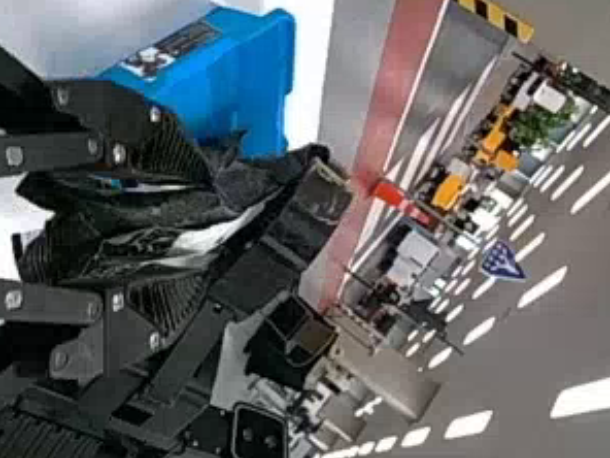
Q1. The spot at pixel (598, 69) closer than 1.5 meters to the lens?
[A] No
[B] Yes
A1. A

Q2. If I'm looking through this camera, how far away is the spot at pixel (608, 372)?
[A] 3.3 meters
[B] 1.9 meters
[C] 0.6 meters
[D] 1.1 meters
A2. A

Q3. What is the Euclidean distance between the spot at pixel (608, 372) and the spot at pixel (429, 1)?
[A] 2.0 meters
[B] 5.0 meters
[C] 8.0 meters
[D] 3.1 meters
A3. D

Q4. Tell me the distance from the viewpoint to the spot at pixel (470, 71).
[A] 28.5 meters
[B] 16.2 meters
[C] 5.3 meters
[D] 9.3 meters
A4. C

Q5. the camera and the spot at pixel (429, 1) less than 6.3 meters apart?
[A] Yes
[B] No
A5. A

